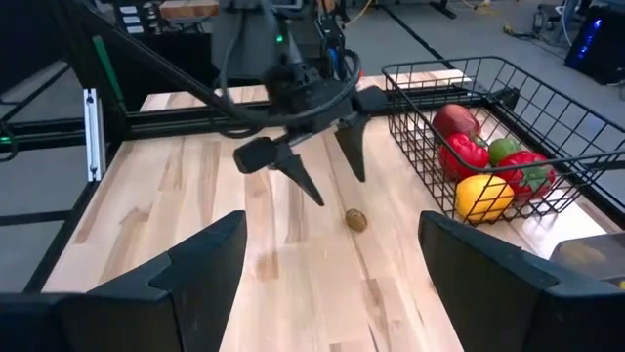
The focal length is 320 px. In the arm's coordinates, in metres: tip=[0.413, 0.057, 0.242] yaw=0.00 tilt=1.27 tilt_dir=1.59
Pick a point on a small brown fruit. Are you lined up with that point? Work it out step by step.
Small brown fruit: pixel (356, 219)
Spot straight below the gripper: below the image
Offset right in the image: about 0.038 m
Offset up in the image: about 0.220 m
Image right, in the arm's axes = (cos(yaw), sin(yaw)) = (cos(0.00), sin(0.00)) = (1.000, 0.000)
Image up, in the arm's axes = (-sin(yaw), cos(yaw)) = (0.000, 1.000)
Move = offset right * image right + offset up * image up = 0.038 * (1.000, 0.000) + 0.220 * (0.000, 1.000) = (0.038, 0.220) m
Goal = tip + move = (0.413, 0.057) + (0.038, 0.220) = (0.451, 0.277) m
Length of the move = sqrt(0.038^2 + 0.220^2) = 0.223 m
Lined up (within 0.02 m)? 0.223 >= 0.02, so no
